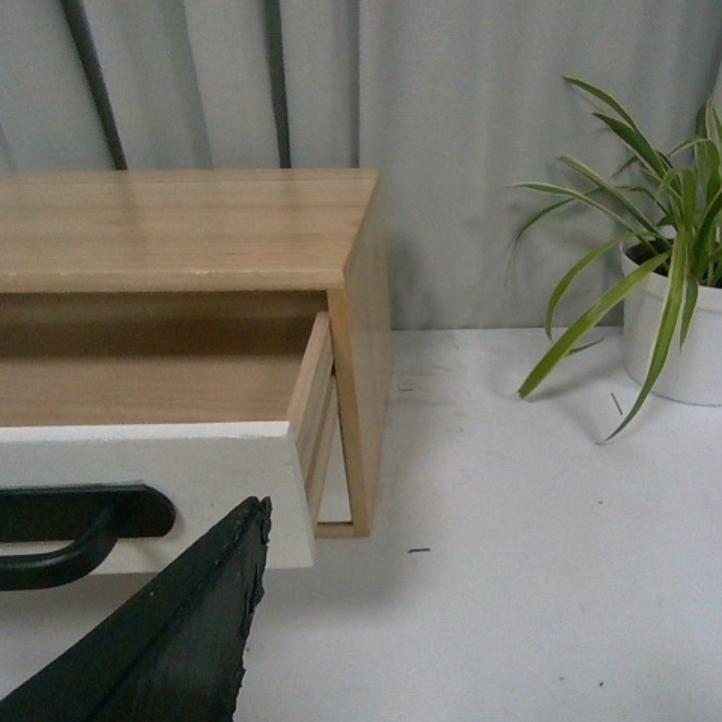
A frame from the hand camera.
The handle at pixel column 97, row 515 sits 18.9 cm from the gripper's fingertips.
